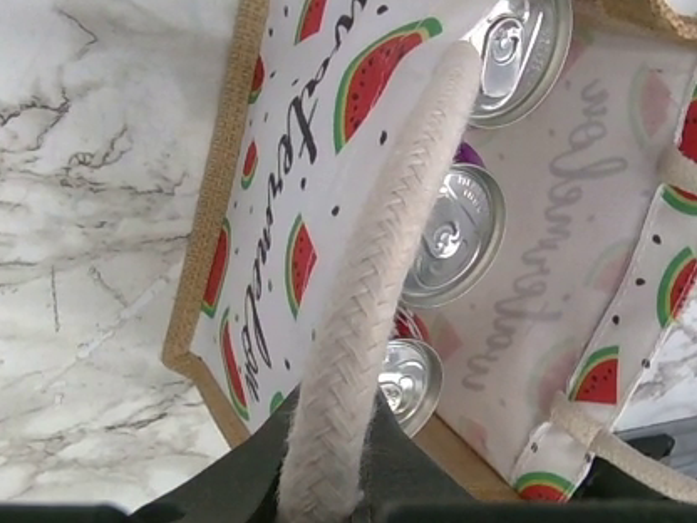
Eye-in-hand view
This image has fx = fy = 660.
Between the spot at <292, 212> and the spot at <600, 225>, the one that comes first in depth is the spot at <292, 212>.
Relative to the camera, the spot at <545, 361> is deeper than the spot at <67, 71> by 3.9cm.
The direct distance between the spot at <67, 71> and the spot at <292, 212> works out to 10.8cm.
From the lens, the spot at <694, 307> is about 55.0cm away.
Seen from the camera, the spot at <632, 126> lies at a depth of 26.7cm.
